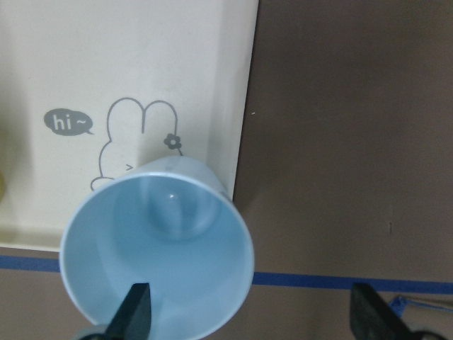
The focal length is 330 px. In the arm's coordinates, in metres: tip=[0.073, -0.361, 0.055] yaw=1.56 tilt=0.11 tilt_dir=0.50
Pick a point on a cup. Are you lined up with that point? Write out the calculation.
Cup: pixel (164, 227)
Going straight down, the gripper lands at: (242, 237)
Gap right in the image ≈ -0.050 m
Gap up in the image ≈ 0.011 m
Image right, in the arm's axes = (cos(yaw), sin(yaw)) = (cos(1.56), sin(1.56)) = (0.011, 1.000)
Image up, in the arm's axes = (-sin(yaw), cos(yaw)) = (-1.000, 0.011)
Move = gap right × image right + gap up × image up = -0.050 × (0.011, 1.000) + 0.011 × (-1.000, 0.011) = (-0.012, -0.050) m
New position = tip + move = (0.073, -0.361) + (-0.012, -0.050) = (0.061, -0.411) m
Length of the move = √((-0.012)² + (-0.050)²) = 0.051 m
Lined up (within 0.02 m)? 0.051 ≥ 0.02, so no
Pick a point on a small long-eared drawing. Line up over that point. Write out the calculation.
Small long-eared drawing: pixel (137, 142)
Going straight down, the gripper lands at: (242, 237)
Gap right in the image ≈ -0.064 m
Gap up in the image ≈ 0.066 m
Image right, in the arm's axes = (cos(yaw), sin(yaw)) = (cos(1.56), sin(1.56)) = (0.011, 1.000)
Image up, in the arm's axes = (-sin(yaw), cos(yaw)) = (-1.000, 0.011)
Move = gap right × image right + gap up × image up = -0.064 × (0.011, 1.000) + 0.066 × (-1.000, 0.011) = (-0.067, -0.063) m
New position = tip + move = (0.073, -0.361) + (-0.067, -0.063) = (0.006, -0.424) m
Length of the move = √((-0.067)² + (-0.063)²) = 0.092 m
Lined up already (within 0.02 m)? 0.092 ≥ 0.02, so no
